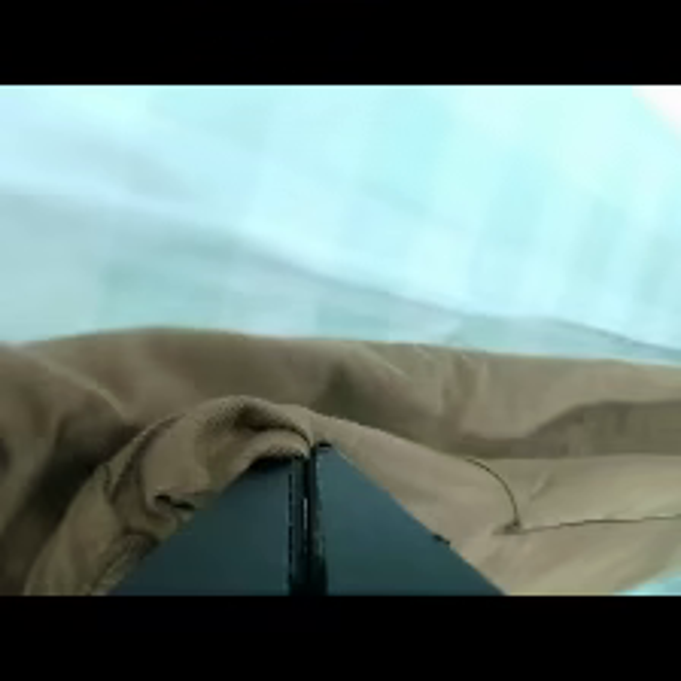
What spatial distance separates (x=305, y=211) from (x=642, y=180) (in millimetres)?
230

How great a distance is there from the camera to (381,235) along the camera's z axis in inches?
10.33

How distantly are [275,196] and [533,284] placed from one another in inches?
6.28

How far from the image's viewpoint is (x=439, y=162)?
0.272 metres

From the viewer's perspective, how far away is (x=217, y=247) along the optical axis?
0.218 m

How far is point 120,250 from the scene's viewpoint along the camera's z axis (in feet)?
0.645

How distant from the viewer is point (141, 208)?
0.197m

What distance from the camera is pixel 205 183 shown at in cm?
20.8

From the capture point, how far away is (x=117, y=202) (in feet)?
0.630

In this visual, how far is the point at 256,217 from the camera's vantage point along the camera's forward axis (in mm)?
224

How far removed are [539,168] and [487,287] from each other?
57 millimetres

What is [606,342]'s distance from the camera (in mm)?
402

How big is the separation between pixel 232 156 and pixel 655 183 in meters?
0.273

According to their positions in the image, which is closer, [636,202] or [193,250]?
[193,250]

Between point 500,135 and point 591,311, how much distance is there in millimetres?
132

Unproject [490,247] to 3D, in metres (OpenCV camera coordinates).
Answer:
(0.073, -0.044, 0.308)

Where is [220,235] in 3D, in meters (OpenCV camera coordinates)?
(-0.029, -0.035, 0.217)

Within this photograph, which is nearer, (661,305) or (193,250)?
(193,250)

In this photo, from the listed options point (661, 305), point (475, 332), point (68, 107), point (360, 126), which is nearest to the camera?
point (68, 107)

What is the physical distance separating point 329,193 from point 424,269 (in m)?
0.060

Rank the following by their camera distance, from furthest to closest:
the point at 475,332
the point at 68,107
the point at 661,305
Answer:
the point at 661,305 → the point at 475,332 → the point at 68,107

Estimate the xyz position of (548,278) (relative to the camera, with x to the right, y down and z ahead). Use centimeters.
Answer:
(10.9, -3.5, 34.5)

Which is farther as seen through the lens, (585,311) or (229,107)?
(585,311)
